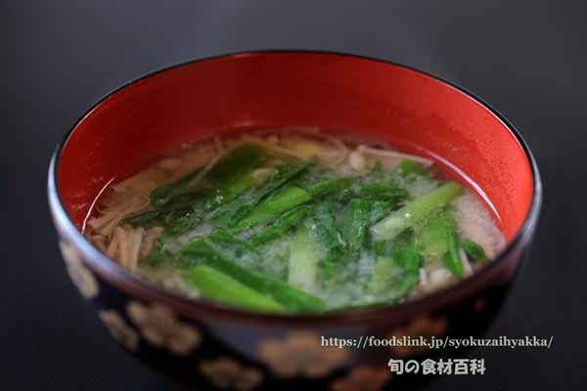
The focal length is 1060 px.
depth at the bowl rim located at (290, 319): 9.5 in
the spot at pixel (287, 322) distance from viewpoint: 9.5 in
deeper object, the spot at pixel (367, 262) vs the spot at pixel (445, 295): the spot at pixel (367, 262)
